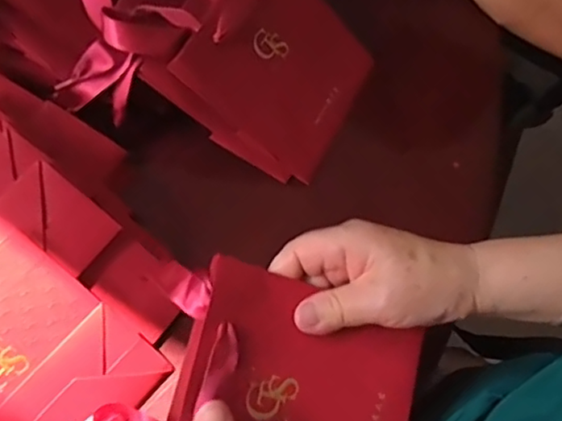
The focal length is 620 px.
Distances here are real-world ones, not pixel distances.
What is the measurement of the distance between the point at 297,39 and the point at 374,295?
25.9cm

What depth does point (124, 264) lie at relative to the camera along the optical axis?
16.76 inches

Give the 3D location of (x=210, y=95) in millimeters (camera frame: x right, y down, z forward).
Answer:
(-53, -84, 474)

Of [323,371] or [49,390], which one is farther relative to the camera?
[49,390]

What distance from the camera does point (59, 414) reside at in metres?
0.38

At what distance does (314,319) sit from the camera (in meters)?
0.35

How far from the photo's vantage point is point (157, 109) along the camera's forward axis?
1.668 feet

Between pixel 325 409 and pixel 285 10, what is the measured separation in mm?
320

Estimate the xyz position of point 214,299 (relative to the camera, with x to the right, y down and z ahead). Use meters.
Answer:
(-0.036, 0.049, 0.333)

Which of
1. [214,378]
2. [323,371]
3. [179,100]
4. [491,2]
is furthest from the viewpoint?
[491,2]

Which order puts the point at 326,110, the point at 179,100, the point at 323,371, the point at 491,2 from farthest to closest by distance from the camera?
the point at 491,2, the point at 326,110, the point at 179,100, the point at 323,371

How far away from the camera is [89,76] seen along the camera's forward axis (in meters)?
0.47

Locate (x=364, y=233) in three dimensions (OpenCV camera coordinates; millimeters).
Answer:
(48, 14, 352)

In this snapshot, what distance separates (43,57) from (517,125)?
2.147 ft

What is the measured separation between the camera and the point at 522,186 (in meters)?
1.49

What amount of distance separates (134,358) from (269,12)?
284mm

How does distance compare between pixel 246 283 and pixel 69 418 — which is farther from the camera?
pixel 69 418

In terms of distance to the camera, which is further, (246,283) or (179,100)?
(179,100)

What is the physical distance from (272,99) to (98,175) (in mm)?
147

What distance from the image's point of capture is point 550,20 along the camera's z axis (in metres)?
0.56

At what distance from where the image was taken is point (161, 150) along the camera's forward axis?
494 millimetres

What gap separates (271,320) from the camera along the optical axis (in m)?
0.34

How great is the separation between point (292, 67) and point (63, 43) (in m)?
0.17
